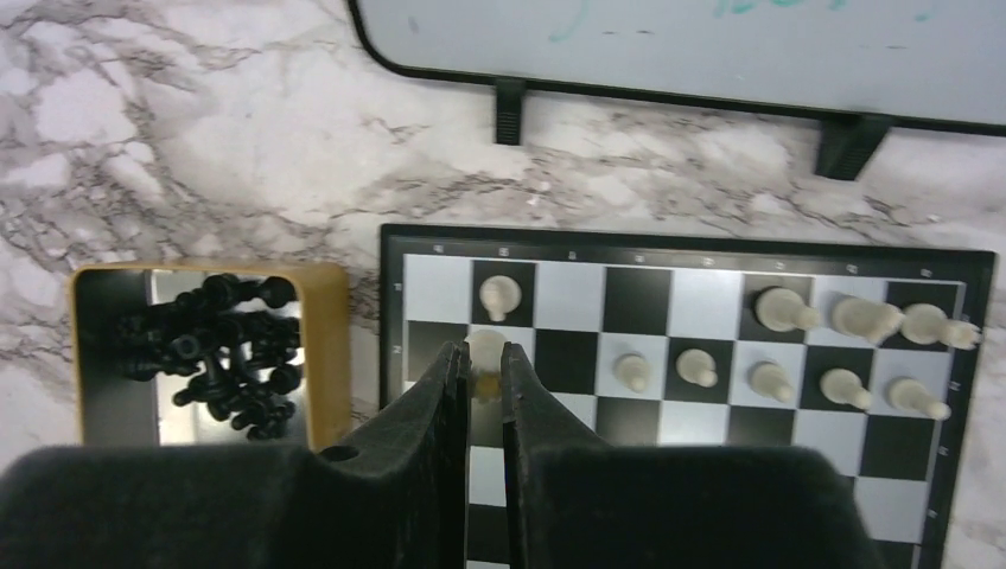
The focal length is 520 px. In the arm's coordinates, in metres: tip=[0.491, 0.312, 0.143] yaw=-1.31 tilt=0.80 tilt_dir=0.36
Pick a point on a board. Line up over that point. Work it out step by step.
Board: at (644, 295)
Where the gripper would land: (517, 310)
Error right in the picture ≈ 0.060 m
Error up in the picture ≈ 0.008 m
Picture right, in the arm's axes = (cos(yaw), sin(yaw)) = (cos(-1.31), sin(-1.31)) = (0.258, -0.966)
Picture up, in the arm's axes = (-sin(yaw), cos(yaw)) = (0.966, 0.258)
Move = error right × picture right + error up × picture up = 0.060 × (0.258, -0.966) + 0.008 × (0.966, 0.258) = (0.023, -0.056) m
Goal = tip + move = (0.491, 0.312) + (0.023, -0.056) = (0.514, 0.256) m
Length of the move = √(0.023² + (-0.056)²) = 0.061 m
Lined up before the move (within 0.02 m)? 0.061 ≥ 0.02, so no
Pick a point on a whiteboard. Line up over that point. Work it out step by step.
Whiteboard: at (903, 58)
Where the gripper would land: (517, 310)
Error right in the picture ≈ 0.148 m
Error up in the picture ≈ 0.100 m
Picture right, in the arm's axes = (cos(yaw), sin(yaw)) = (cos(-1.31), sin(-1.31)) = (0.258, -0.966)
Picture up, in the arm's axes = (-sin(yaw), cos(yaw)) = (0.966, 0.258)
Move = error right × picture right + error up × picture up = 0.148 × (0.258, -0.966) + 0.100 × (0.966, 0.258) = (0.135, -0.117) m
Goal = tip + move = (0.491, 0.312) + (0.135, -0.117) = (0.626, 0.195) m
Length of the move = √(0.135² + (-0.117)²) = 0.179 m
Lined up before the move (within 0.02 m)? 0.179 ≥ 0.02, so no
